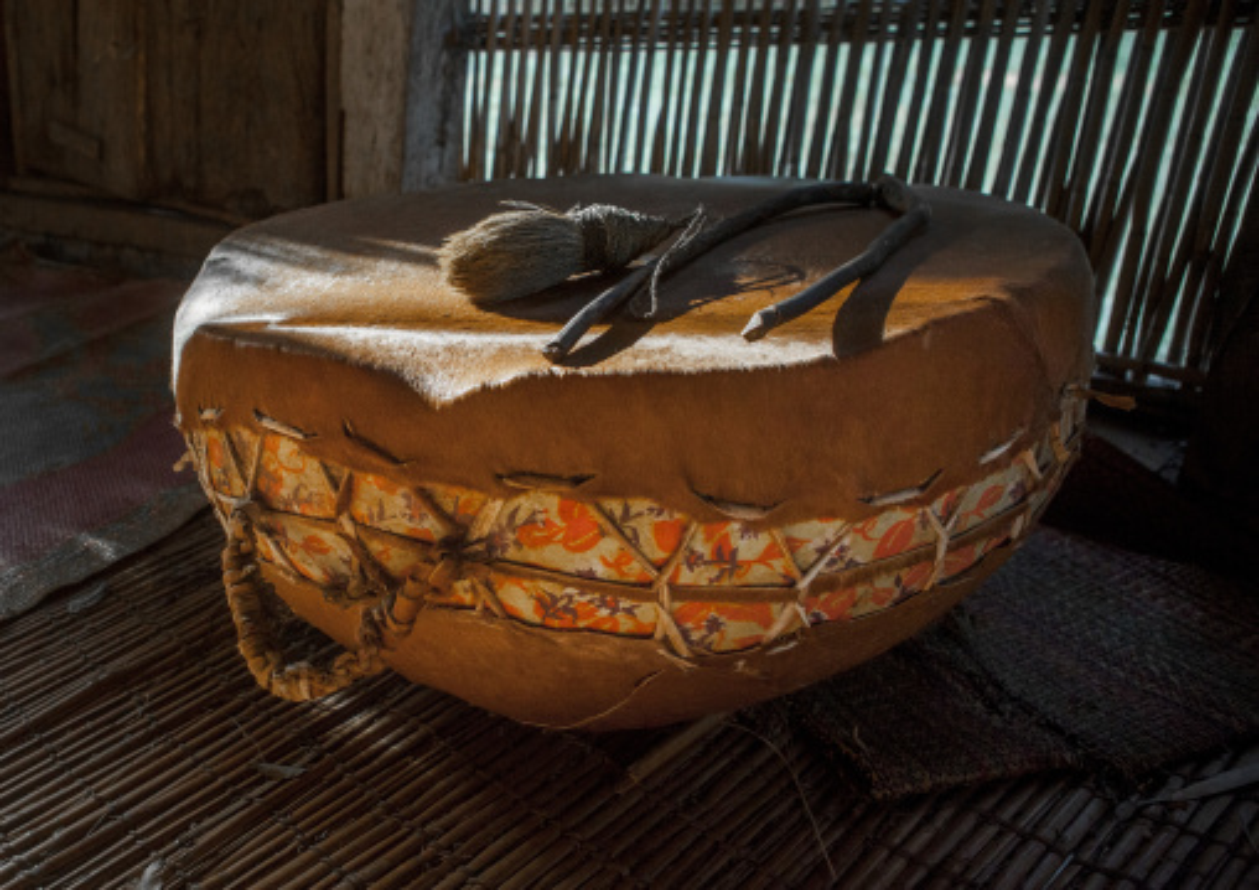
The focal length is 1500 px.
Q1. Jaw opening for the braided handle seen at (266, 638)?
A) 6 centimetres
B) 12 centimetres
A1. B

Q2. Roughly how long would you say the large drum is?
A) 52 centimetres
B) 94 centimetres
C) 305 centimetres
D) 169 centimetres
A2. A

Q3. hey which is further back, the large drum or the braided handle seen at (266, 638)
A) the large drum
B) the braided handle
A3. B

